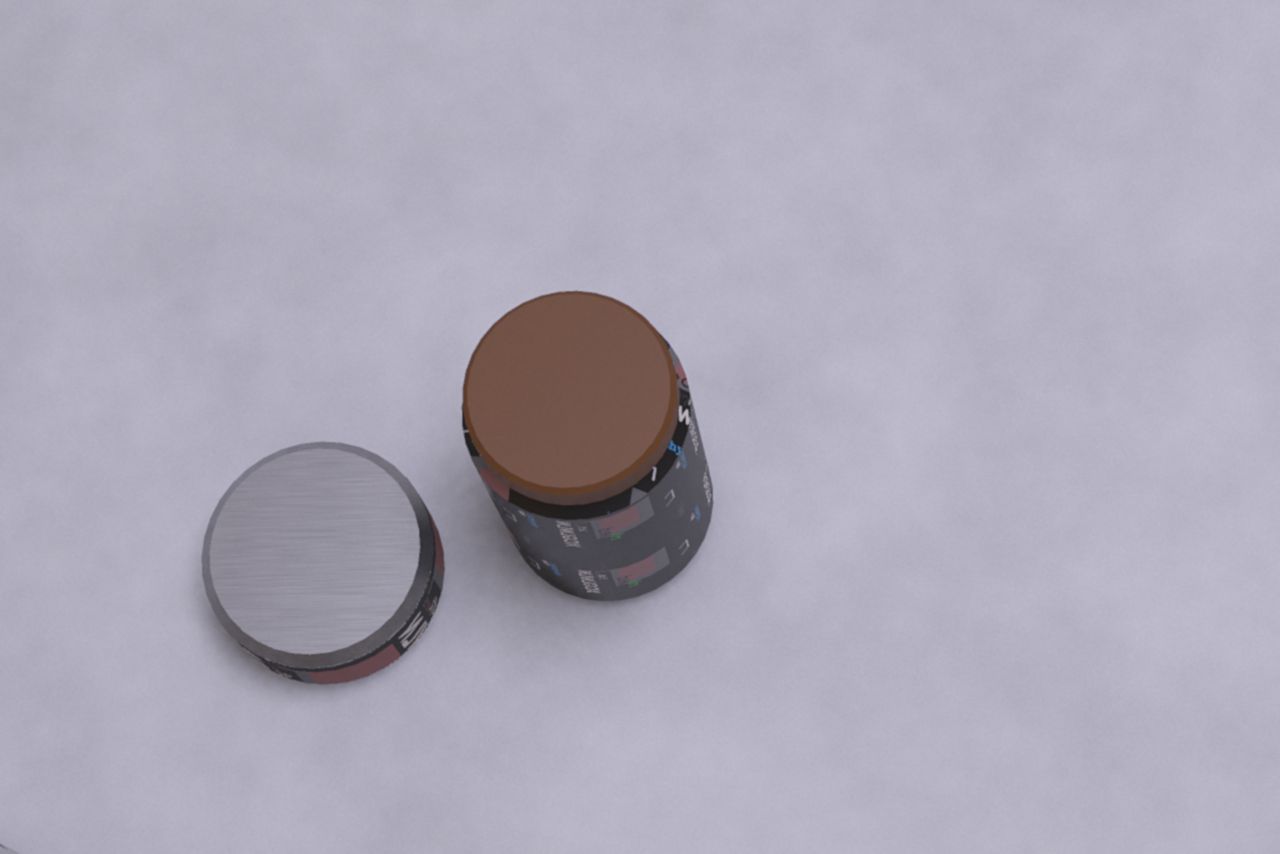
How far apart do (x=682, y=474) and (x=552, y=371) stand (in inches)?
2.40

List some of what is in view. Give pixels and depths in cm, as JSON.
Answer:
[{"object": "jar", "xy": [588, 444], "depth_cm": 89.8}]

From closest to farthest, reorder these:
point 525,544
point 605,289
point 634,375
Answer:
1. point 634,375
2. point 525,544
3. point 605,289

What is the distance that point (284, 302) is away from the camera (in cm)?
106.8

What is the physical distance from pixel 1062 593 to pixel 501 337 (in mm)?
236

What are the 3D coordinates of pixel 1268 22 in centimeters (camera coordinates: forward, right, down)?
(106.5, 24.2, -15.6)

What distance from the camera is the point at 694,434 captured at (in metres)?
0.94

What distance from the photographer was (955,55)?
1.07 metres

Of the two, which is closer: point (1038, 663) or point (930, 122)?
point (1038, 663)

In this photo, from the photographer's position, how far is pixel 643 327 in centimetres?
90.9

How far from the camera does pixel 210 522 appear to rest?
1.01 metres

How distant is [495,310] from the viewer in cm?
105.9

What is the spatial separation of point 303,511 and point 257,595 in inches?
1.37

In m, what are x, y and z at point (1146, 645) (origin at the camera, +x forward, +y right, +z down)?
(0.994, 0.182, 0.078)

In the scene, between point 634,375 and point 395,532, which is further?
point 395,532

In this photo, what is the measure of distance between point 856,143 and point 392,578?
0.25 m

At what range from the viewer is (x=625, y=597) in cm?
100.9

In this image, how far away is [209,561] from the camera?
39.42 inches
